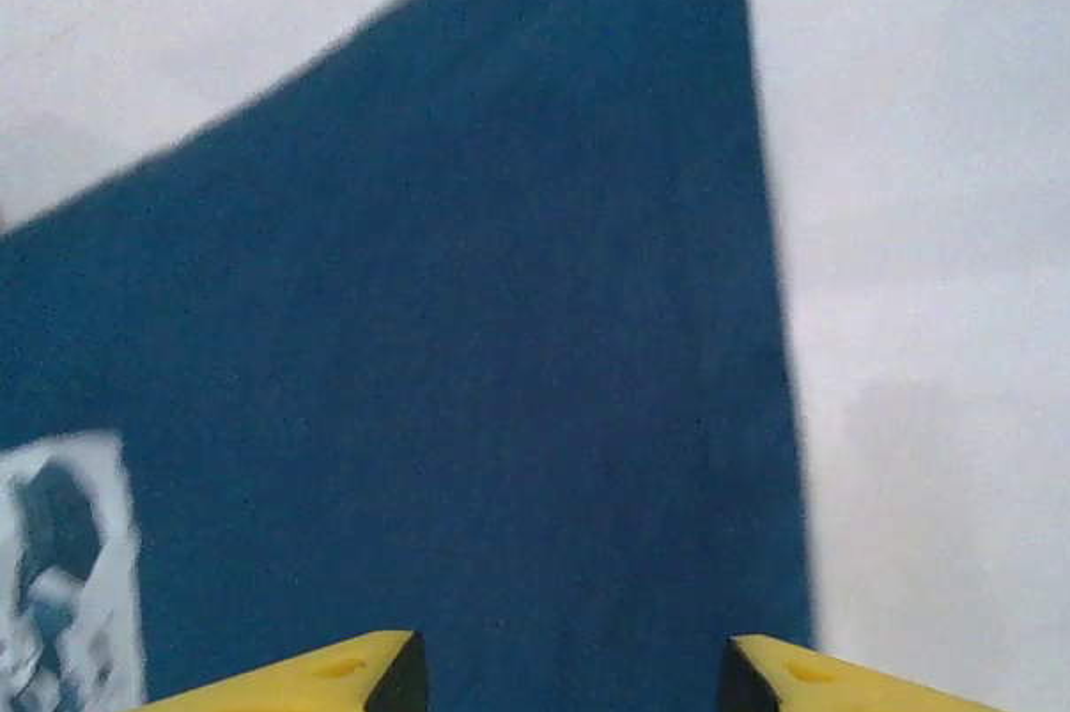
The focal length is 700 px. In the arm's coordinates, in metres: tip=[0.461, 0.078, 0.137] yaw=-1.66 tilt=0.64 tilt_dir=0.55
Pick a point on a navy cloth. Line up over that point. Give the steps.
Navy cloth: at (427, 339)
Going straight down, the gripper lands at: (732, 548)
Gap right in the image ≈ -0.106 m
Gap up in the image ≈ 0.066 m
Image right, in the arm's axes = (cos(yaw), sin(yaw)) = (cos(-1.66), sin(-1.66)) = (-0.089, -0.996)
Image up, in the arm's axes = (-sin(yaw), cos(yaw)) = (0.996, -0.089)
Move = gap right × image right + gap up × image up = -0.106 × (-0.089, -0.996) + 0.066 × (0.996, -0.089) = (0.075, 0.100) m
Target = tip + move = (0.461, 0.078) + (0.075, 0.100) = (0.536, 0.178) m
Distance to move = √(0.075² + 0.100²) = 0.125 m
Lined up to begin with (within 0.02 m)? 0.125 ≥ 0.02, so no
